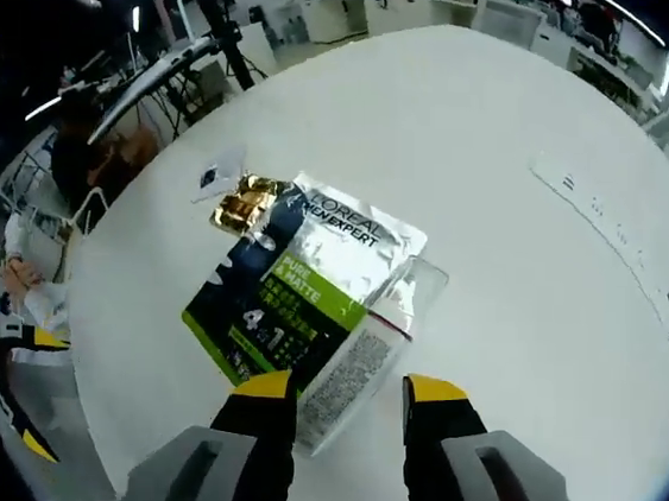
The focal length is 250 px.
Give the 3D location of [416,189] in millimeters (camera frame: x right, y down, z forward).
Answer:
(65, -49, 190)

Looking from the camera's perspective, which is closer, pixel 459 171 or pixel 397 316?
pixel 397 316

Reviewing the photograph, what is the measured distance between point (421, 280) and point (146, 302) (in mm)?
245

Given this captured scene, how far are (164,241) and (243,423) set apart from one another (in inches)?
9.06

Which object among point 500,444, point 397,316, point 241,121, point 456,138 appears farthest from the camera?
point 241,121

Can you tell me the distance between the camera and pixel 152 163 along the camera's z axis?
1.087ft

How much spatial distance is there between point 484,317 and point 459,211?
0.08 metres

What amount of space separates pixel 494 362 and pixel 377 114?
26.2 cm

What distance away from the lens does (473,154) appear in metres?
0.20

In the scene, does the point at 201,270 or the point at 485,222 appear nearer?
the point at 485,222

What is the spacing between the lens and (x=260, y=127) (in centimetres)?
28.3

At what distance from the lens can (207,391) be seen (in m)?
0.14

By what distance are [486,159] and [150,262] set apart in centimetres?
35.2

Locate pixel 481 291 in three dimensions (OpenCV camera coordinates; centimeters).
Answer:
(9.6, 2.6, 14.2)

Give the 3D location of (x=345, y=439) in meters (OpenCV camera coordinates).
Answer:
(0.005, 0.111, 0.116)

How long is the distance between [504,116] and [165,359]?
43.4cm

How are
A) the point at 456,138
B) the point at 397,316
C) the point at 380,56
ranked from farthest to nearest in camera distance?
the point at 380,56 → the point at 456,138 → the point at 397,316

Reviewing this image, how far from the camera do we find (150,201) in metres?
0.27

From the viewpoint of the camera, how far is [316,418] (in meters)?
0.10

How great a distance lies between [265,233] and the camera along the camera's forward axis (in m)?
0.19

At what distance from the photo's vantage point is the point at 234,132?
0.29 m

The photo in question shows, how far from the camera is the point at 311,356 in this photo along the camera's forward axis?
0.14 m

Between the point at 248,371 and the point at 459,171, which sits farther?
the point at 459,171
